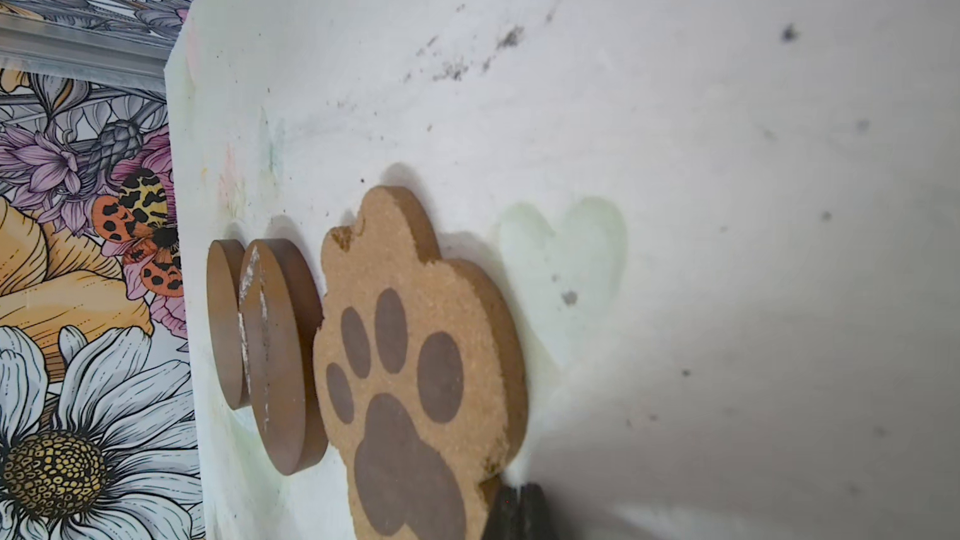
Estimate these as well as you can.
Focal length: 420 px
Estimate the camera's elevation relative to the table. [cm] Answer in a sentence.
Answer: The lens's height over the table is 6.5 cm.
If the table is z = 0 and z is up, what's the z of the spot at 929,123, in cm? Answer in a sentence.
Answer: Measured up from the table, the spot at 929,123 is at 0.0 cm.
